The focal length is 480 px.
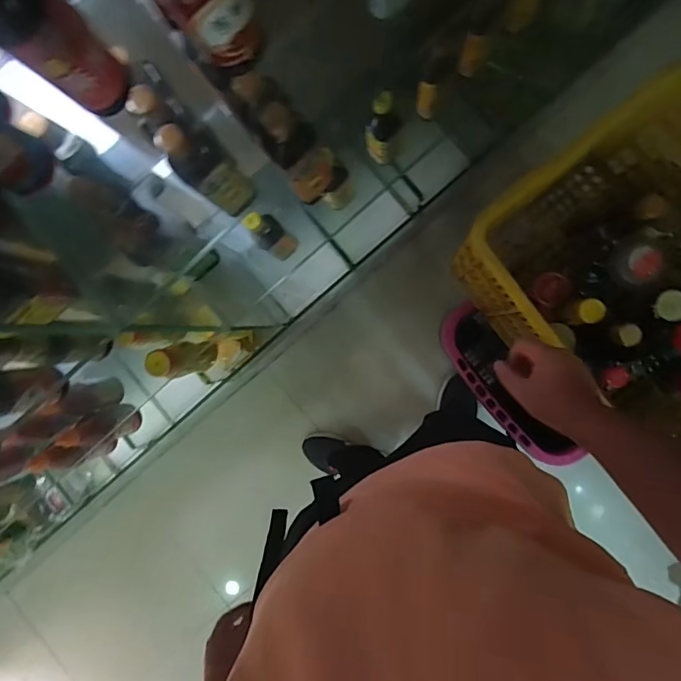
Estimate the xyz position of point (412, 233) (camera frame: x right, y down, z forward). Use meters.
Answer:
(0.205, -0.302, 1.368)

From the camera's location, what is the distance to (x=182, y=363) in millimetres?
946

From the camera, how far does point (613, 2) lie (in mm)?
907

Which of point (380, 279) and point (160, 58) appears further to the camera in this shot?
point (380, 279)

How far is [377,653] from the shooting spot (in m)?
0.267

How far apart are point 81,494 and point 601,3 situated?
1.603 m

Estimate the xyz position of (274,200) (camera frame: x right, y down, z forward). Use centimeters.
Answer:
(-17.0, -36.3, 124.9)

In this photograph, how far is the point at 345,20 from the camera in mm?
966

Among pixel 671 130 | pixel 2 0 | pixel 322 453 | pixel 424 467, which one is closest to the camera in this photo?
pixel 2 0

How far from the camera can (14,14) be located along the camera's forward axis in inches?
13.98

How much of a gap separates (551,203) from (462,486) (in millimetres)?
639

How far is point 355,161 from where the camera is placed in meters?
1.107

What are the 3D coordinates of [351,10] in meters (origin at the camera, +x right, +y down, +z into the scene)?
(0.022, -0.653, 0.955)

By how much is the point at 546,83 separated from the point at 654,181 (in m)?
0.368

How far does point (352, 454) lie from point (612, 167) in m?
0.950

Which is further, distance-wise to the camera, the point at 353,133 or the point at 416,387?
the point at 416,387

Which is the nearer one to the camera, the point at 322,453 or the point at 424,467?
the point at 424,467

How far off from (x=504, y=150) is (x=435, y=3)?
388mm

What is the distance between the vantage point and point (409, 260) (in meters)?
1.399

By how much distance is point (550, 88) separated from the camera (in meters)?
1.032

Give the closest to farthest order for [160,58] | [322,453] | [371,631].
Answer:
[371,631] < [160,58] < [322,453]

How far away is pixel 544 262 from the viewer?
90.8 centimetres

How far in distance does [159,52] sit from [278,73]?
16.27 inches
